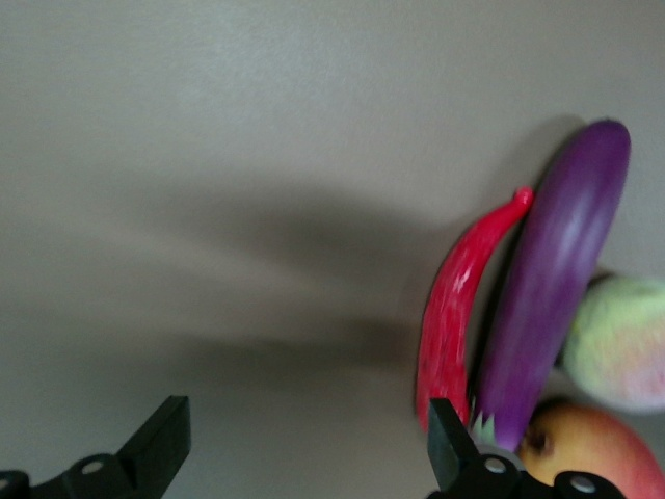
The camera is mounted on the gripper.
[request] how far to the eggplant at 568,220 from the fingertips
Report lengths in cm. Number only.
[reply] 15.2
[request] Determine the axial distance between the fingertips and the red fruit at 568,437. Report lengths in cm. Number only.
[reply] 6.4
[request] What is the lateral distance, with direction, from the gripper tips to the chili pepper at 442,371, in cm?
[reply] right 7.3
[request] How deep is the chili pepper at 442,371 relative to the fingertips, in the gripper's pointing direction, in cm? Number only.
[reply] 7.3
[request] To get my fingers lined up with the red fruit at 568,437, which way and how far do I move sideways, in cm?
[reply] right 14.6
